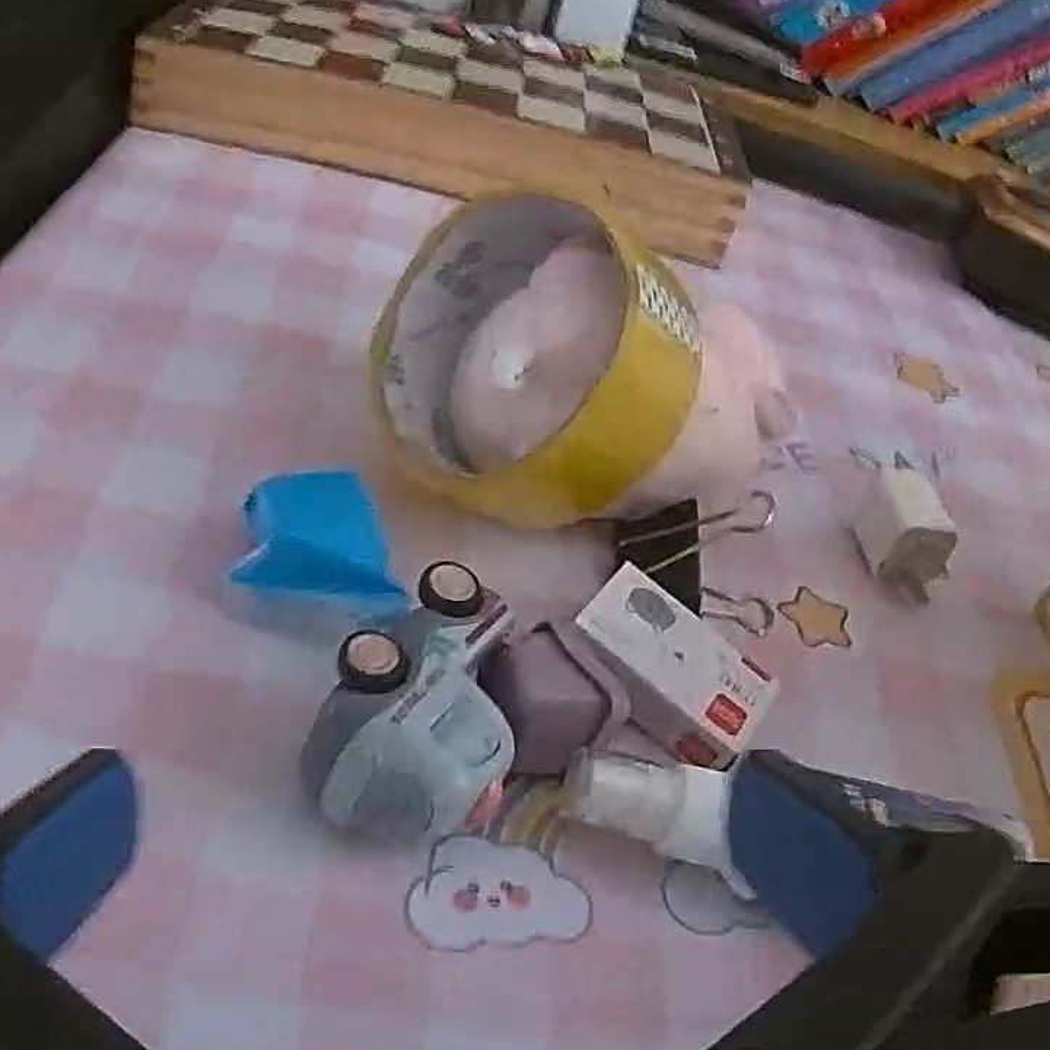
position of the yellow tape roll wrt camera, x right, y down, z forward, units mm?
(28, -38, 270)
Where is the blue paper boat located with respect to the camera? Answer as x, y, z in mm, with axes x right, y down, z forward.
(-28, 9, 261)
Provide the 3D position vector of the spray bottle in the camera's frame, axes x right, y down, z forward, in mm.
(48, 63, 227)
Write the position of the white charger relative to the camera as x, y, z, in mm, using the axes x right, y down, z forward.
(152, 9, 323)
